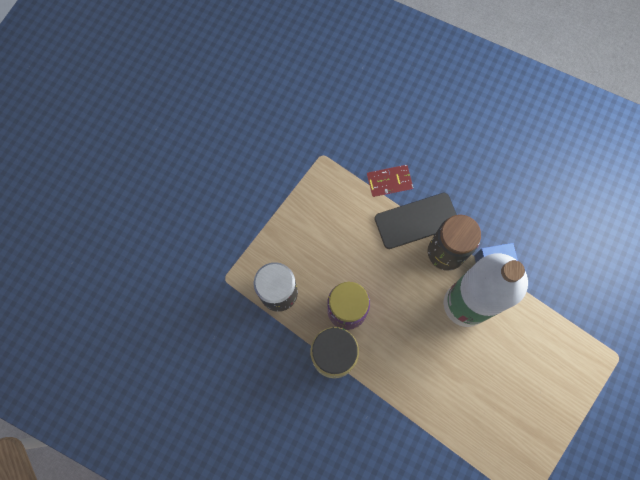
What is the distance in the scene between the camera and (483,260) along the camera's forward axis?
3.094 ft

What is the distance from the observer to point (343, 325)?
109.6 centimetres

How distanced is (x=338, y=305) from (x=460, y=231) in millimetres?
250

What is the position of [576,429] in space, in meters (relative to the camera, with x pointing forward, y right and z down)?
(1.106, 0.469, 0.346)

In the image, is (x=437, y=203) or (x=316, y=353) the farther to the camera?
(x=437, y=203)

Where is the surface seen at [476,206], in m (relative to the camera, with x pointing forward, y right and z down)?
(1.219, 0.316, -0.068)

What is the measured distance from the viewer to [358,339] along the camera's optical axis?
1153 millimetres

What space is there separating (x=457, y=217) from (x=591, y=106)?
1.502ft

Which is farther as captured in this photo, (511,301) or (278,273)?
(278,273)

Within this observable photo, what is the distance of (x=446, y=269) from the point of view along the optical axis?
1.170 m

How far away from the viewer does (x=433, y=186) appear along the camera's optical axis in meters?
1.232

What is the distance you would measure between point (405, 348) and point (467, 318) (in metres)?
0.141

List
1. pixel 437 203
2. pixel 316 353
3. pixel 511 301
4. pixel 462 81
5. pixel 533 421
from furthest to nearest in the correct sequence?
pixel 462 81, pixel 437 203, pixel 533 421, pixel 316 353, pixel 511 301

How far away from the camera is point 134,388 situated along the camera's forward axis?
1135 mm

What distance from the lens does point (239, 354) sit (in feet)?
3.770

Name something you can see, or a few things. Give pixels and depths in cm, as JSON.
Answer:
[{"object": "can", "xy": [276, 286], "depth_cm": 107.0}]

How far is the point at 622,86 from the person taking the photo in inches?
88.33

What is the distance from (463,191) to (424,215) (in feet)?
0.325
